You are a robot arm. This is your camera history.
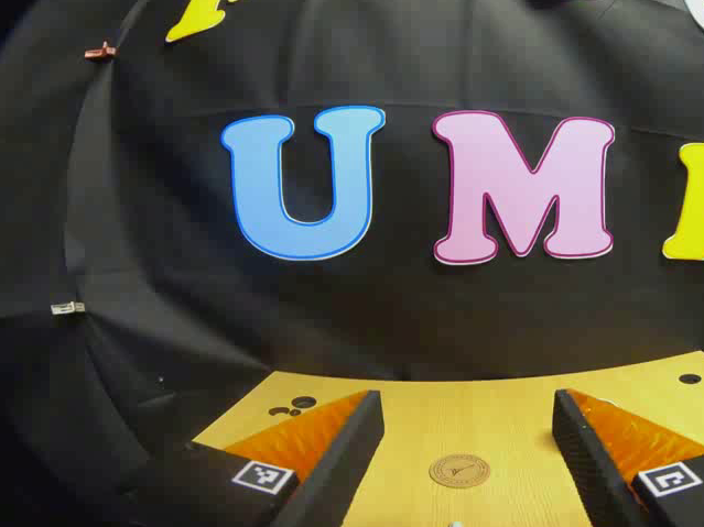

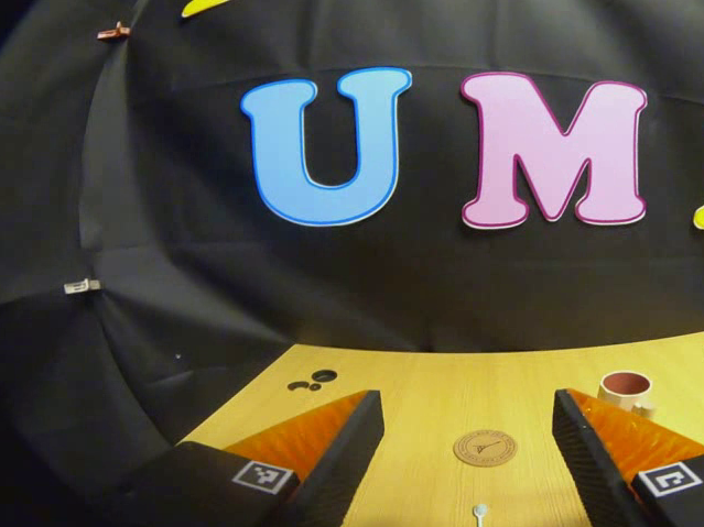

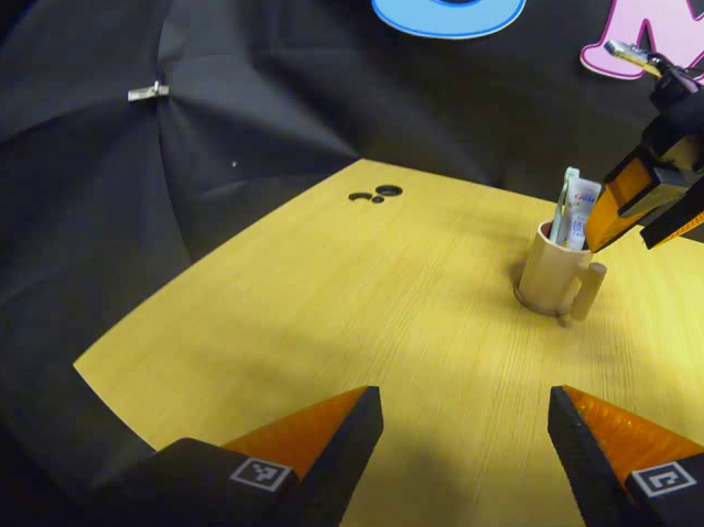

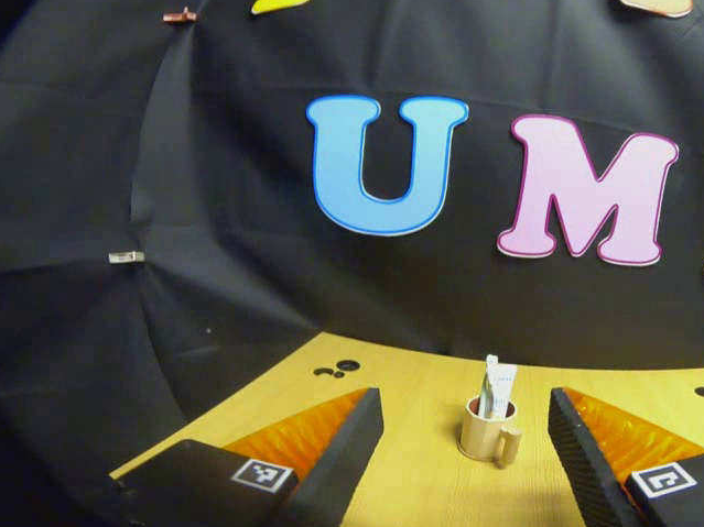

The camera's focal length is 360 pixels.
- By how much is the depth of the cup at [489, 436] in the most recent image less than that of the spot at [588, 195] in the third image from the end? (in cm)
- 7.8 centimetres
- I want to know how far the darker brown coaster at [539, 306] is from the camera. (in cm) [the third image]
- 38.6 centimetres
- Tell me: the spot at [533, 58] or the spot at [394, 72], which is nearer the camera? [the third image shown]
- the spot at [533, 58]
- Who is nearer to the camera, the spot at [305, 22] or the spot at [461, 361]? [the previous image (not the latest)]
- the spot at [461, 361]
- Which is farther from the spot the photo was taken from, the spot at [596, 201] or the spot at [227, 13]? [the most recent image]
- the spot at [227, 13]
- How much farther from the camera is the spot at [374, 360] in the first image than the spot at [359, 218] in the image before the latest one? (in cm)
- 16.7 centimetres
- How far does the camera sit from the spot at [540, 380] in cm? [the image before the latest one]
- 30.1 centimetres
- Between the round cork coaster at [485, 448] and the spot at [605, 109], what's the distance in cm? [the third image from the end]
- 68.0 centimetres
